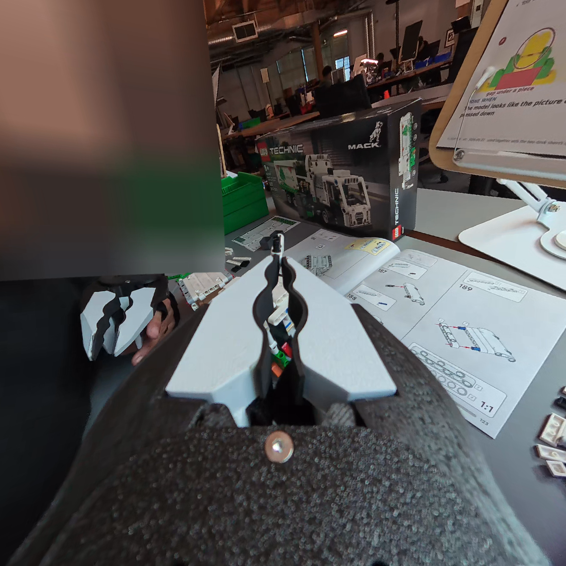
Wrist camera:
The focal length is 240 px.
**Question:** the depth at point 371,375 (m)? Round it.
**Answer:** 0.07 meters

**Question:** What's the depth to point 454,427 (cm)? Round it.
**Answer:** 6 centimeters

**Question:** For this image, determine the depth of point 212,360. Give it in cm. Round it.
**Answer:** 7 centimeters

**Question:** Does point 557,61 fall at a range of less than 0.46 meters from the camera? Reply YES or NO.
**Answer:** YES

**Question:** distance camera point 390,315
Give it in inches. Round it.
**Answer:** 11 inches

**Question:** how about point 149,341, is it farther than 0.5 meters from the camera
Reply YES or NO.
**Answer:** NO

